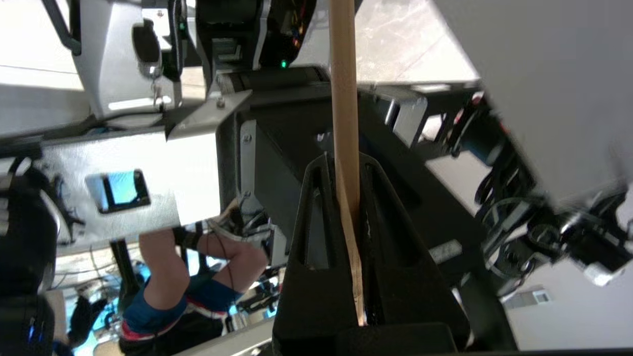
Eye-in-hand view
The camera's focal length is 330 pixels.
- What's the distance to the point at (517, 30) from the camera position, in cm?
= 13.2
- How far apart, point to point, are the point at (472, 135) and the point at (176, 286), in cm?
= 102.0
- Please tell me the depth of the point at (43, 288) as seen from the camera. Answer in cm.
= 28.2
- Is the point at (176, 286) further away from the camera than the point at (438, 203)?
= Yep.
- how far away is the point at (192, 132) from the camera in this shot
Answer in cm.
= 34.7
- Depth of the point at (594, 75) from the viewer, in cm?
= 11.7
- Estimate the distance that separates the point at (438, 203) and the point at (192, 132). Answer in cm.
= 26.0
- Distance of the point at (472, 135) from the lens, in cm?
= 55.0
